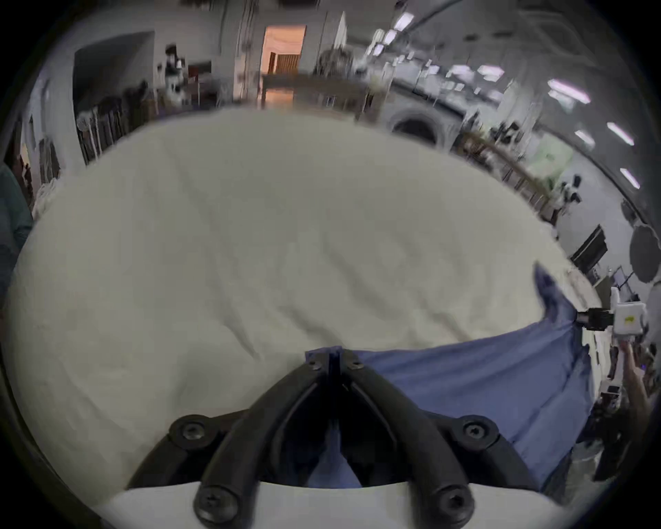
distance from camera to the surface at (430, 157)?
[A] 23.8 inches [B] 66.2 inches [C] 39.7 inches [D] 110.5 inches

[A]

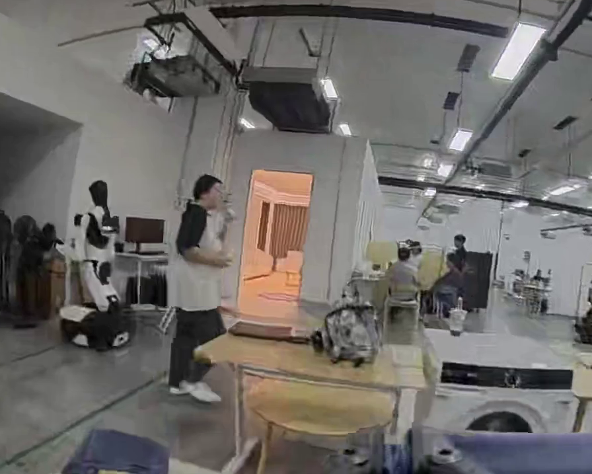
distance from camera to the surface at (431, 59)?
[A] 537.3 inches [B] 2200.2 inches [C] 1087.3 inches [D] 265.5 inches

[D]

